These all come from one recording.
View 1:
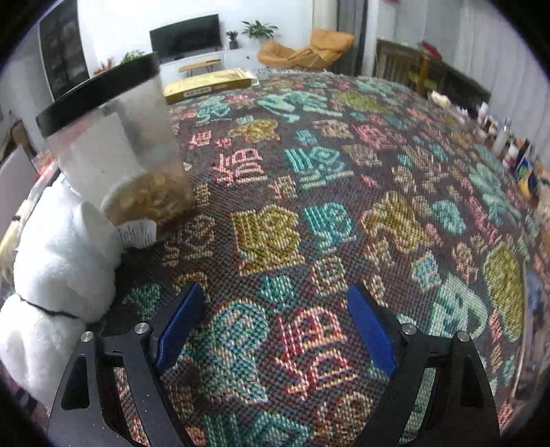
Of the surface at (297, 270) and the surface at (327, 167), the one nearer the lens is the surface at (297, 270).
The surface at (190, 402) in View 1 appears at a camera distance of 0.076 m.
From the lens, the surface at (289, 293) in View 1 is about 0.116 m away.
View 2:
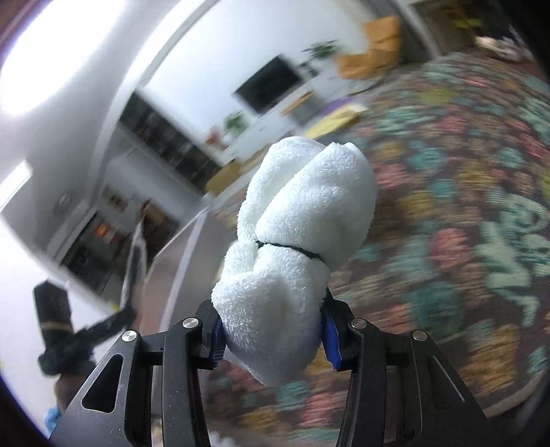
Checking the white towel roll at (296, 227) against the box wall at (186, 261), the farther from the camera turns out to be the box wall.
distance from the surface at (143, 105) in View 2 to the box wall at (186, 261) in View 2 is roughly 3.440 m
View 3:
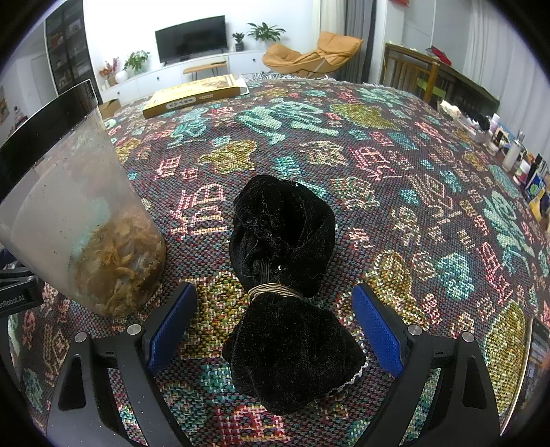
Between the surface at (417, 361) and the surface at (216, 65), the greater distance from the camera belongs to the surface at (216, 65).
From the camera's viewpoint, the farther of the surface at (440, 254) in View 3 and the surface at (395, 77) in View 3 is the surface at (395, 77) in View 3.
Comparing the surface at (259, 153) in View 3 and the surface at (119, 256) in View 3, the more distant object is the surface at (259, 153) in View 3.
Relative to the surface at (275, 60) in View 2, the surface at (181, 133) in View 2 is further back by 0.742 m.
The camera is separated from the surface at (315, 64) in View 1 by 1.316 m.
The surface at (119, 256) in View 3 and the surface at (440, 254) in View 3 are 0.213 m apart.
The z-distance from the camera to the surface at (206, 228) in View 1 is 0.143 m.
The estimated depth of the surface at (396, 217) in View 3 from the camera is 0.146 m.
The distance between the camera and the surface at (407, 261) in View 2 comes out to 0.196 m.
